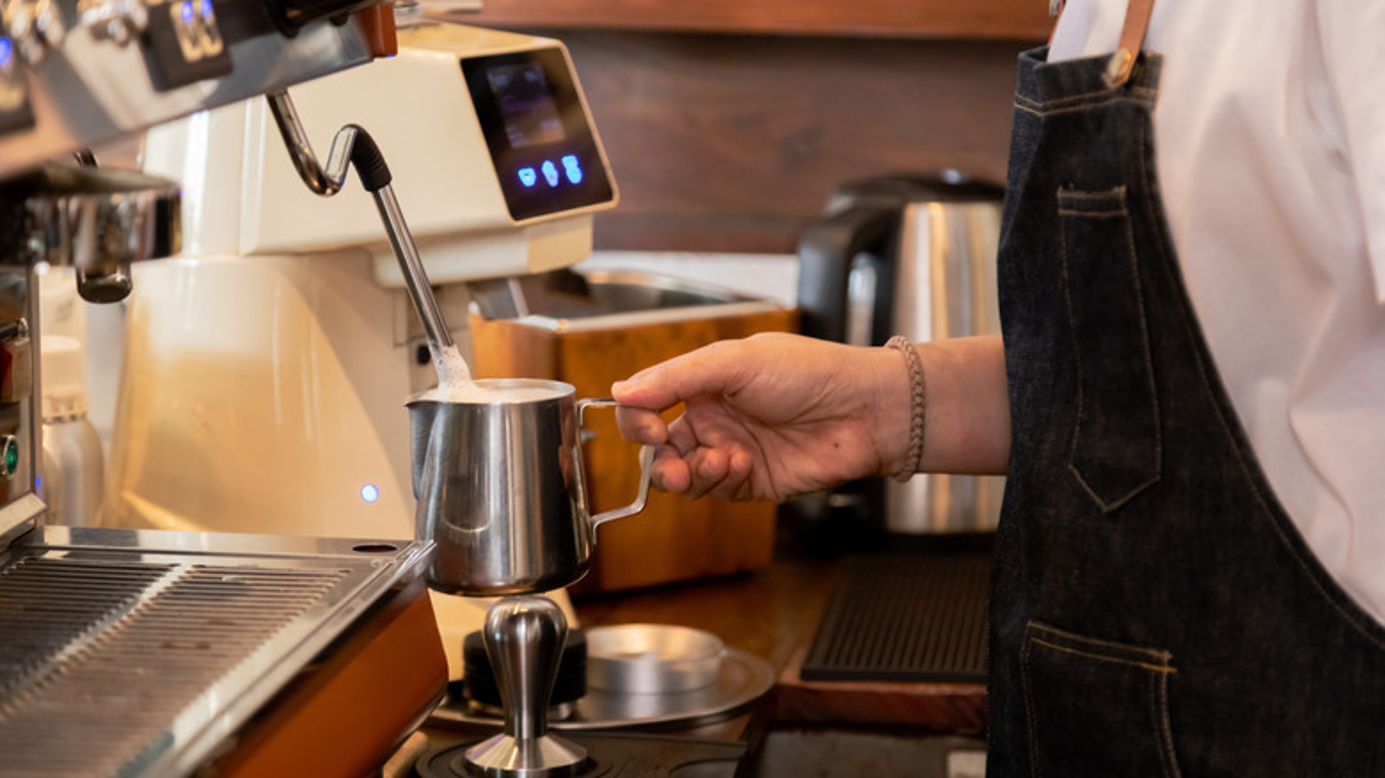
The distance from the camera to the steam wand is 4 ft.
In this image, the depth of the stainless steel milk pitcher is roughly 4 ft.
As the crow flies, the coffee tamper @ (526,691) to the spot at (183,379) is 1 ft.
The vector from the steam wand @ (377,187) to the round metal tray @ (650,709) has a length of 1 ft.
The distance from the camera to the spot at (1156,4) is 4 ft.
